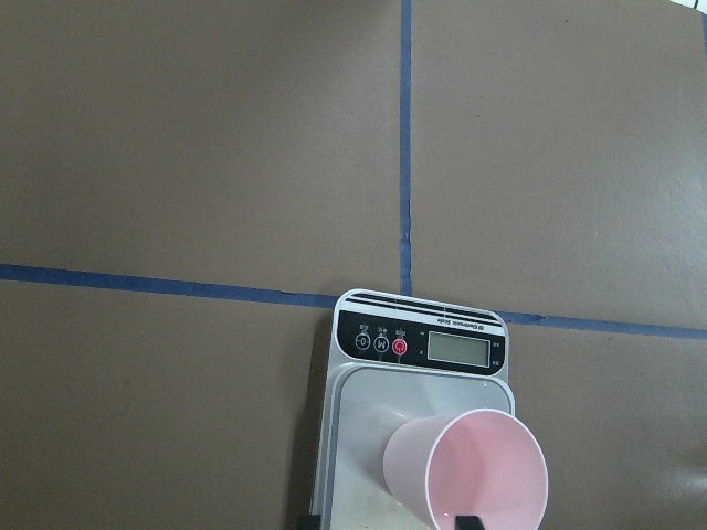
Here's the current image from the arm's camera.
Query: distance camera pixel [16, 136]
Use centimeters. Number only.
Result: 34.1
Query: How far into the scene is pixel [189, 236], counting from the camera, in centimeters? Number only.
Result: 36.6
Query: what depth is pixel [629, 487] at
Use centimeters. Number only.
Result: 44.9
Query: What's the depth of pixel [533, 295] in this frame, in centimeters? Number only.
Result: 45.6
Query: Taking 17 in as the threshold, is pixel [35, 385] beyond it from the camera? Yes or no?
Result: no
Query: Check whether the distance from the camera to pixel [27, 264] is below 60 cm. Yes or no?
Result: yes
